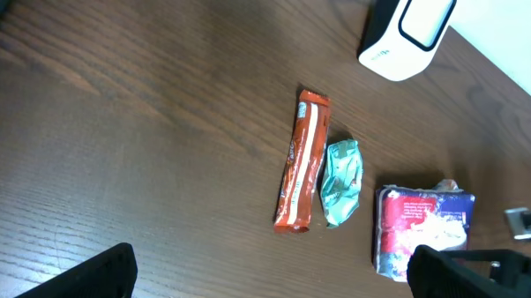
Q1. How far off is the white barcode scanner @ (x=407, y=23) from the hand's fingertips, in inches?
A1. 14.7 inches

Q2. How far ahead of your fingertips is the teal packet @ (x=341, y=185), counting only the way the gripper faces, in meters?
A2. 0.239 meters

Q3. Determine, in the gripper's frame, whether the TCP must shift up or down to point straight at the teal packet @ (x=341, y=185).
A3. down

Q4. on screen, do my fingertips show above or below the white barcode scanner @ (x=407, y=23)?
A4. below

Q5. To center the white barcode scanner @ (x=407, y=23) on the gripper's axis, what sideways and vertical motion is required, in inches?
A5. right 6.7 inches, up 2.7 inches

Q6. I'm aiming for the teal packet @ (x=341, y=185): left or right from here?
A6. right

